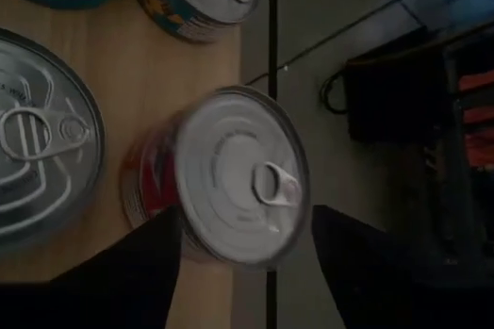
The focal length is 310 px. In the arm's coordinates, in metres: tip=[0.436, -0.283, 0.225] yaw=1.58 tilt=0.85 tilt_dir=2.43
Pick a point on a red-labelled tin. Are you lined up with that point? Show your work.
Red-labelled tin: pixel (230, 177)
Going straight down, the gripper lands at: (216, 219)
Error right in the picture ≈ 0.007 m
Error up in the picture ≈ 0.018 m
Picture right, in the arm's axes = (cos(yaw), sin(yaw)) = (cos(1.58), sin(1.58)) = (-0.009, 1.000)
Picture up, in the arm's axes = (-sin(yaw), cos(yaw)) = (-1.000, -0.009)
Move = error right × picture right + error up × picture up = 0.007 × (-0.009, 1.000) + 0.018 × (-1.000, -0.009) = (-0.018, 0.007) m
New position = tip + move = (0.436, -0.283) + (-0.018, 0.007) = (0.418, -0.276) m
Distance to move = √((-0.018)² + 0.007²) = 0.019 m
Lined up (within 0.02 m)? 0.019 < 0.02, so yes
